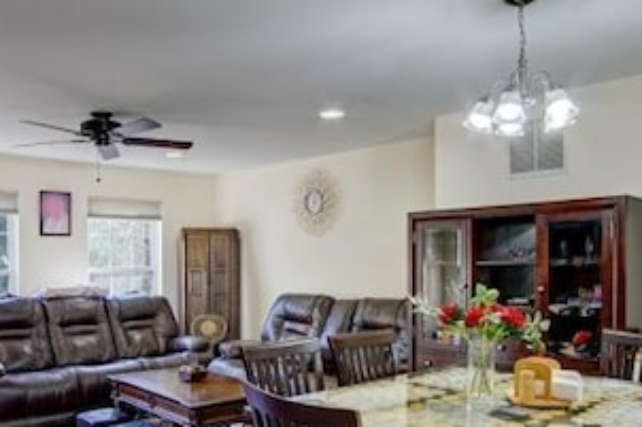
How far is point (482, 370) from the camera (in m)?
2.438
